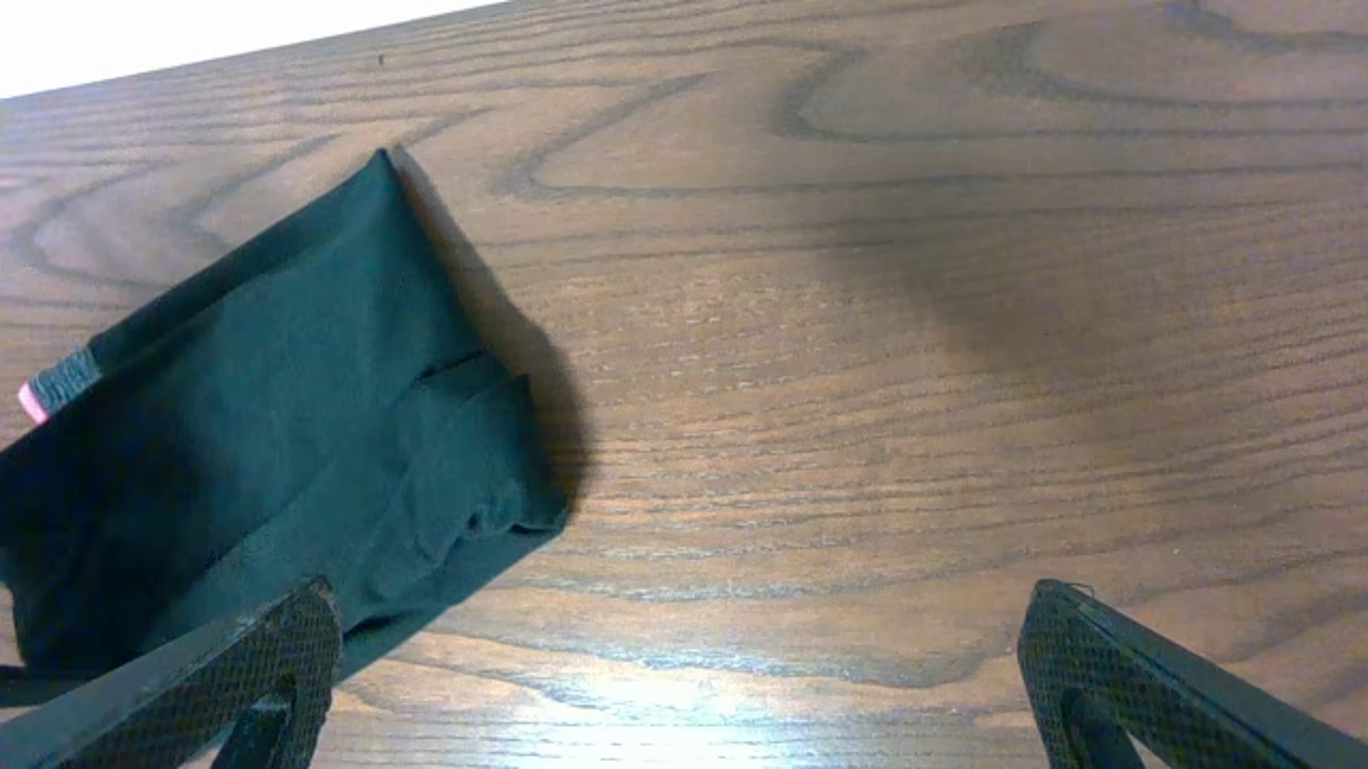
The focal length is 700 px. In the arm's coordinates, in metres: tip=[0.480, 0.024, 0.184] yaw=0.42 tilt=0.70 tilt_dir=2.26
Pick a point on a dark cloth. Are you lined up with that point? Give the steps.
Dark cloth: at (287, 438)
Going straight down, the gripper lands at: (782, 582)
Offset right in the picture: about -0.224 m
Offset up in the picture: about 0.061 m
Picture right, in the arm's axes = (cos(yaw), sin(yaw)) = (cos(0.42), sin(0.42)) = (0.913, 0.408)
Picture up, in the arm's axes = (-sin(yaw), cos(yaw)) = (-0.408, 0.913)
Move = offset right * picture right + offset up * picture up = -0.224 * (0.913, 0.408) + 0.061 * (-0.408, 0.913) = (-0.229, -0.036) m
Target = tip + move = (0.480, 0.024) + (-0.229, -0.036) = (0.251, -0.012) m
Distance to move = sqrt((-0.229)^2 + (-0.036)^2) = 0.232 m
Lined up (within 0.02 m)? 0.232 >= 0.02, so no
